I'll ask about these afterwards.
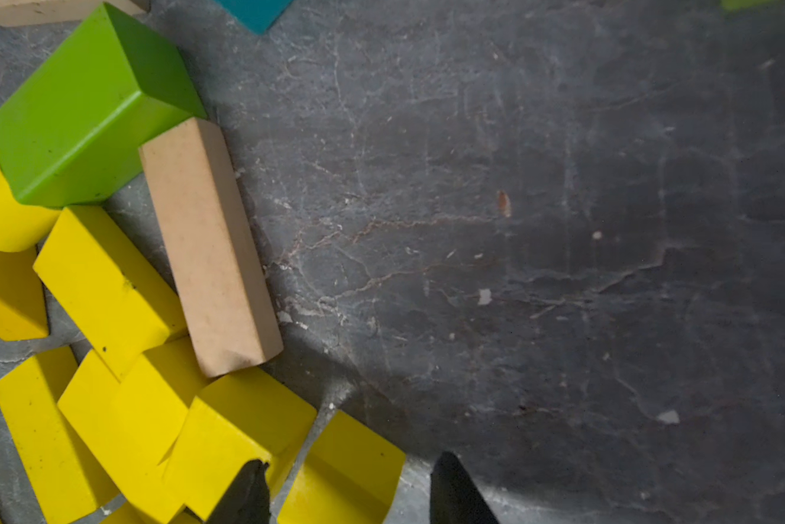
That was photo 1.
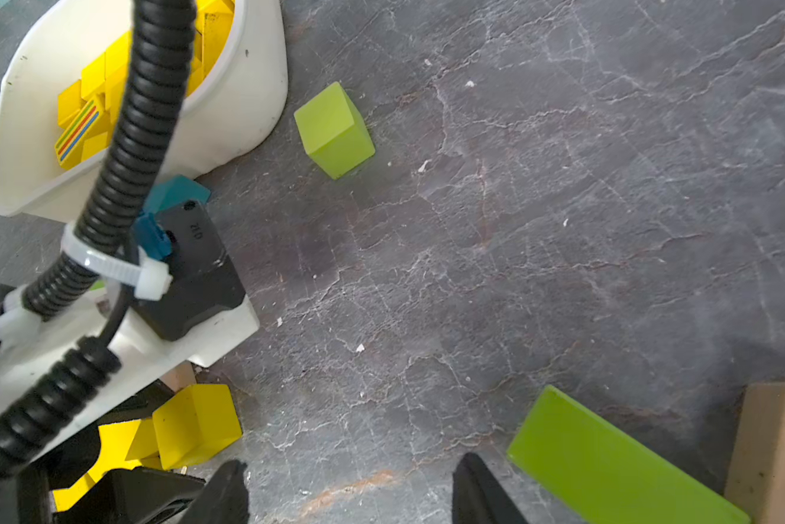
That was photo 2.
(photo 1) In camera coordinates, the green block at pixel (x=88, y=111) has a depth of 11.8 centimetres.
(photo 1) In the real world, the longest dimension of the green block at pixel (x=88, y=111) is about 6.8 centimetres.
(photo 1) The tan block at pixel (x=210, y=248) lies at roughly 12.6 centimetres from the camera.
